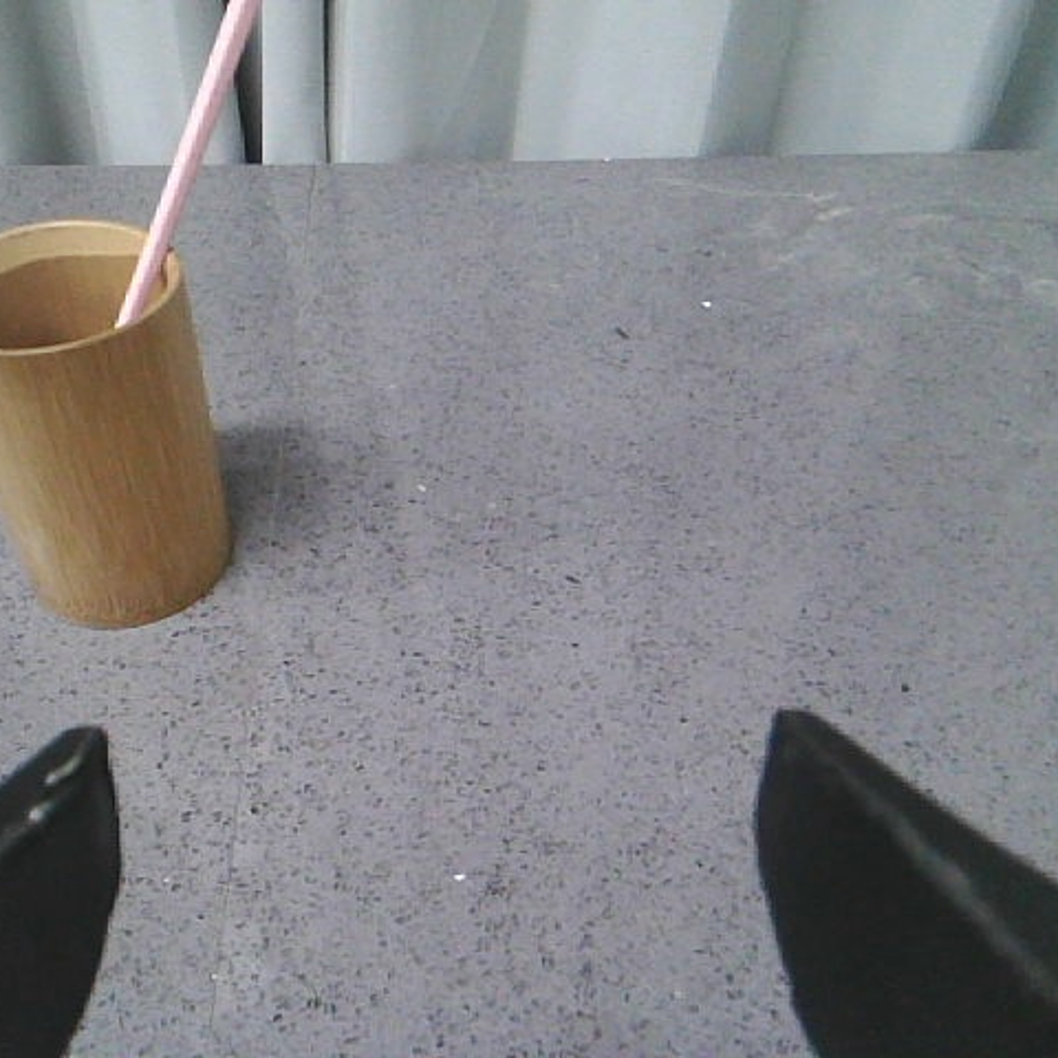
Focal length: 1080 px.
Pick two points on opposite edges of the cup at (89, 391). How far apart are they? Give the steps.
Actual span ≈ 14.6 cm
Edges: (22, 228), (179, 608)
Span in pixels = √((179 − 22)² + (608 − 228)²) = 411 px
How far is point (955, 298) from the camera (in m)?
0.575
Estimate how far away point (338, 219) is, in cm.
63.5
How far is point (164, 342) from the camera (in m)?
0.345
